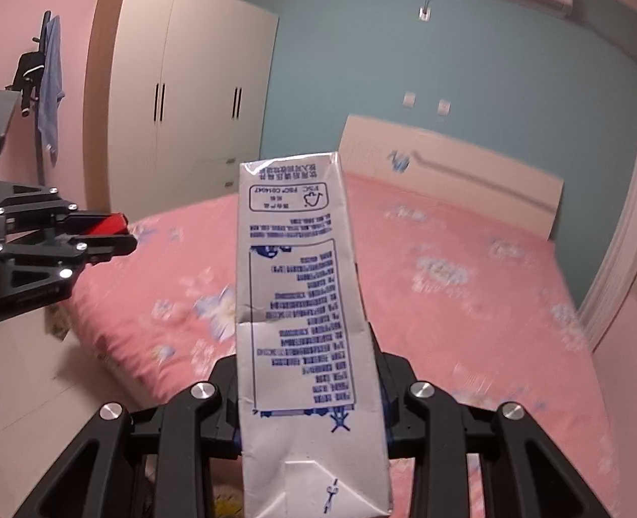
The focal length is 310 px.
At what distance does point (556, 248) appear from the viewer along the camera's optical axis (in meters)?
1.816

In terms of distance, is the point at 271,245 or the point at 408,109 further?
the point at 408,109

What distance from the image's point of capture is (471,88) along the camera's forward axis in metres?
1.829

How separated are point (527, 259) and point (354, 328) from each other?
1.796m

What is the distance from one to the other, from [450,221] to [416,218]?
0.259 metres

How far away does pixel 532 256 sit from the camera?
4.973 feet

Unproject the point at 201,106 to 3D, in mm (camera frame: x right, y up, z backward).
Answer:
(-926, 1209, -2121)

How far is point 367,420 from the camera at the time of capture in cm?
7.0

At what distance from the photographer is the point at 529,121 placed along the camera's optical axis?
5.524 feet

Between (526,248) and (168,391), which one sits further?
(526,248)

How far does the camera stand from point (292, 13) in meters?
2.265

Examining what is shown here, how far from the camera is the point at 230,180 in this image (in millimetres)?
2772

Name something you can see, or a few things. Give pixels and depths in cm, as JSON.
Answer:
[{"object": "cream wardrobe", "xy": [183, 94], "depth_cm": 193.1}, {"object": "white milk carton", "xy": [300, 311], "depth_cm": 8.4}, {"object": "red block", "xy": [110, 225], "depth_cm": 20.0}]

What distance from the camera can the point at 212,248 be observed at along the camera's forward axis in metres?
1.015

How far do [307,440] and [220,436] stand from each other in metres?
0.022

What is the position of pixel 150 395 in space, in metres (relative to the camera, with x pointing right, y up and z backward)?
(-0.344, -0.281, -0.523)

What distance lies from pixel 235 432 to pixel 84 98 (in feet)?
8.902

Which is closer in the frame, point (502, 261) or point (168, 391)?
point (168, 391)
